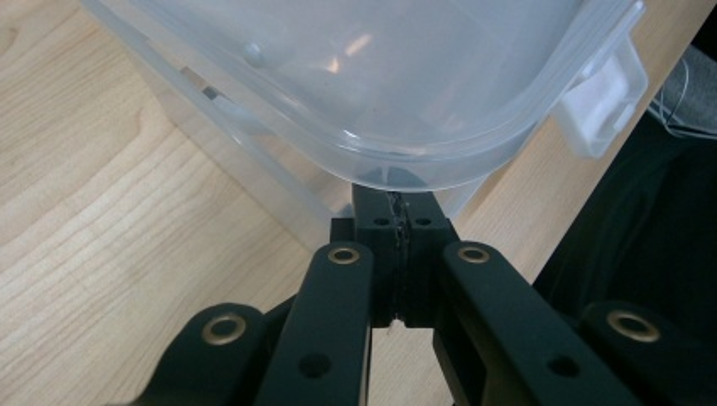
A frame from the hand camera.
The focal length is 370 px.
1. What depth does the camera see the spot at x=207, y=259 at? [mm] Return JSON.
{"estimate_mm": 208}
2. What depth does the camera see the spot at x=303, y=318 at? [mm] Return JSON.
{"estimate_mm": 60}
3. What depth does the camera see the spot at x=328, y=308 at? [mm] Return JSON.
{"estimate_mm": 63}
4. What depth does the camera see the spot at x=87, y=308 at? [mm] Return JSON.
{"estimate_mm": 192}
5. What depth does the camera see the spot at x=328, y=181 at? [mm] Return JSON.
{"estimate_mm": 231}
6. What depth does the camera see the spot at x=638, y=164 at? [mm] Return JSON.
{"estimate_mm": 283}
